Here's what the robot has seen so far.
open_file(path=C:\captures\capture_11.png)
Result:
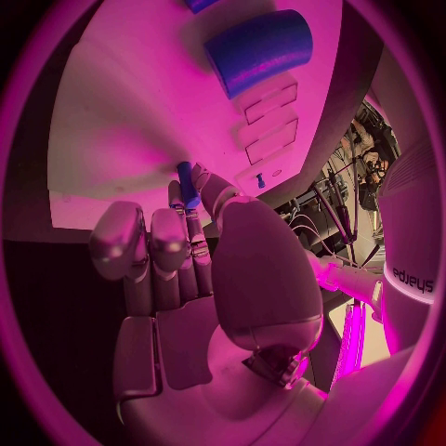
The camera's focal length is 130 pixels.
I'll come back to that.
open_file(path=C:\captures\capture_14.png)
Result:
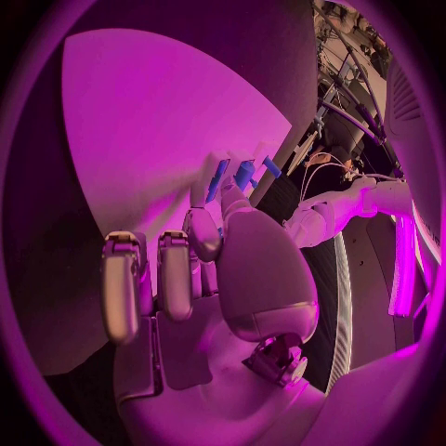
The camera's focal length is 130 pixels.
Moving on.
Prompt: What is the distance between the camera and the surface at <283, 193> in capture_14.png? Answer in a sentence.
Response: The distance from the camera to the surface at <283, 193> in capture_14.png is 1.831 meters.

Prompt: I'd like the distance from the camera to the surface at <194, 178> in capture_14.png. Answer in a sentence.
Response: The depth of the surface at <194, 178> in capture_14.png is 0.127 meters.

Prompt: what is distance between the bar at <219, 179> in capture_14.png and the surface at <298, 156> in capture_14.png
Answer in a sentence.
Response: The distance separating the bar at <219, 179> in capture_14.png and the surface at <298, 156> in capture_14.png is roughly 1.678 meters.

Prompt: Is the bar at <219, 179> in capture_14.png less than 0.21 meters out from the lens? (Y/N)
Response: Y

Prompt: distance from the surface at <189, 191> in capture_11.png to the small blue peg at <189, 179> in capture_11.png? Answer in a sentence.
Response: The segment joining the surface at <189, 191> in capture_11.png and the small blue peg at <189, 179> in capture_11.png has a length of 0.010 meters.

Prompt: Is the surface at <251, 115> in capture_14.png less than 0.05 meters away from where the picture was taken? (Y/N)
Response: N

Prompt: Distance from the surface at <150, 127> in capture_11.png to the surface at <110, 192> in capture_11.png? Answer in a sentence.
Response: The estimated distance from the surface at <150, 127> in capture_11.png to the surface at <110, 192> in capture_11.png is 0.088 meters.

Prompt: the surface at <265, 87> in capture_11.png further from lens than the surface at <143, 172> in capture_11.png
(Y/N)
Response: N

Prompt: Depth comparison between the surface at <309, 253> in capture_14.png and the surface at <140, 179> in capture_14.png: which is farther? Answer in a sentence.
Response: Checking the surface at <309, 253> in capture_14.png against the surface at <140, 179> in capture_14.png, the farther from the camera turns out to be the surface at <309, 253> in capture_14.png.

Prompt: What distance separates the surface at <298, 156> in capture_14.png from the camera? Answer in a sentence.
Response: In camera coordinates, the surface at <298, 156> in capture_14.png has a depth of 1.316 meters.

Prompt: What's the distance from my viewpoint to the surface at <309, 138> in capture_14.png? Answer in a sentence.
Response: The distance between the lens and the surface at <309, 138> in capture_14.png is 1.102 meters.

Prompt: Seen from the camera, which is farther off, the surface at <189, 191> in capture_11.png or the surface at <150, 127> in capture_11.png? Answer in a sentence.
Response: Comparing how far the surface at <189, 191> in capture_11.png and the surface at <150, 127> in capture_11.png are from the camera, the farther is the surface at <189, 191> in capture_11.png.

